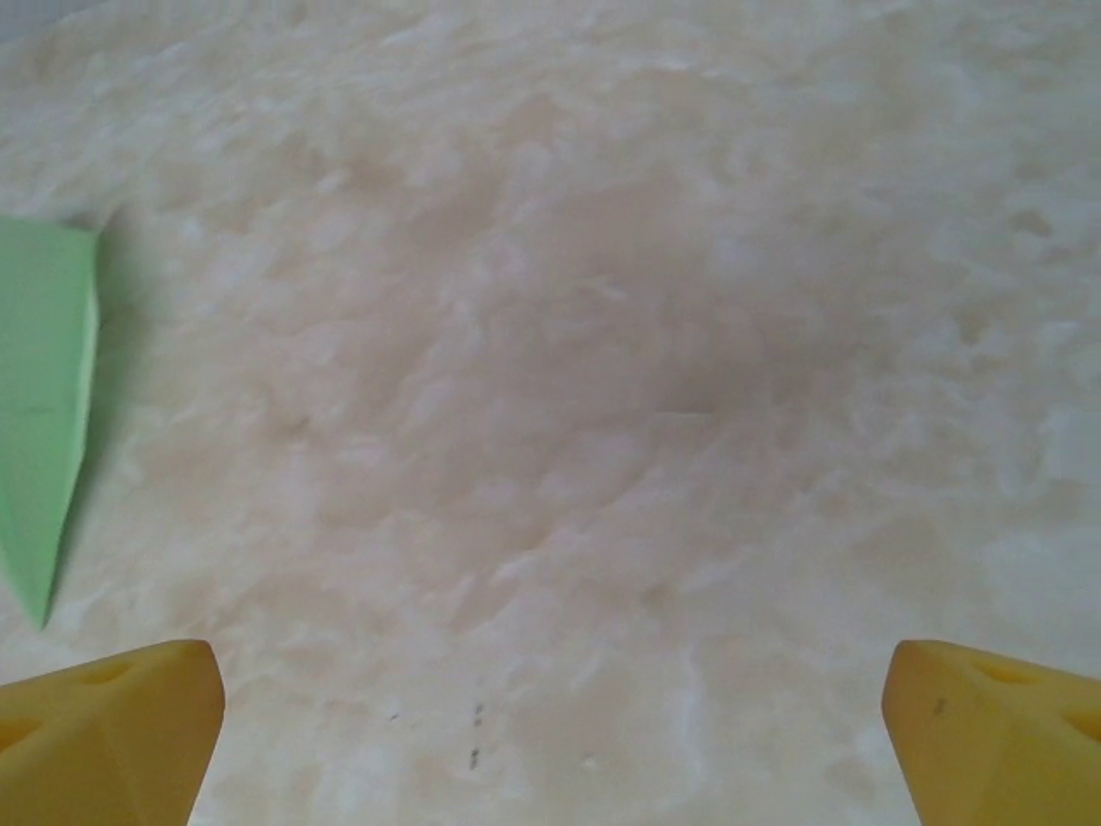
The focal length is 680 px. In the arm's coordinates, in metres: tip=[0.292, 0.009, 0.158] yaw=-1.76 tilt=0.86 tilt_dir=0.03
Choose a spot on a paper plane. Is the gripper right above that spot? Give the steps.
Paper plane: at (42, 400)
Where the gripper would land: (661, 683)
Error right in the picture ≈ -0.296 m
Error up in the picture ≈ 0.134 m
Picture right, in the arm's axes = (cos(yaw), sin(yaw)) = (cos(-1.76), sin(-1.76)) = (-0.188, -0.982)
Picture up, in the arm's axes = (-sin(yaw), cos(yaw)) = (0.982, -0.188)
Move = error right × picture right + error up × picture up = -0.296 × (-0.188, -0.982) + 0.134 × (0.982, -0.188) = (0.187, 0.265) m
Target = tip + move = (0.292, 0.009) + (0.187, 0.265) = (0.479, 0.274) m
Distance to move = √(0.187² + 0.265²) = 0.324 m
Lined up (within 0.02 m)? 0.324 ≥ 0.02, so no
